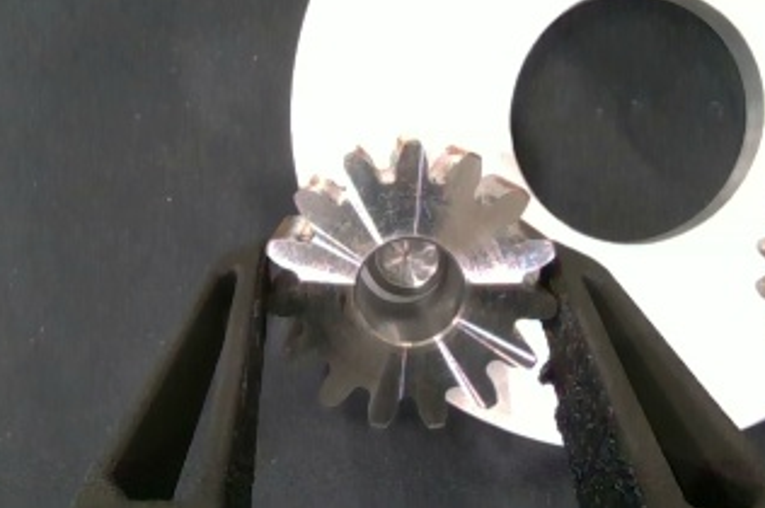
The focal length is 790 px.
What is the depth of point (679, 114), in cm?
16.2
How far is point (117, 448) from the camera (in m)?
0.082
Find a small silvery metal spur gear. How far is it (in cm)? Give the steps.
Pixel: (410, 252)
Opposite edges: (292, 329), (531, 235)
Size in pixels = √((531 − 292)² + (329 − 235)²) = 257 px
Real size ≈ 3.8 cm
Depth = focal length × real size / size in pixels = 790 × 3.8 / 257 = 11.7 cm
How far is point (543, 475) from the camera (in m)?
0.175
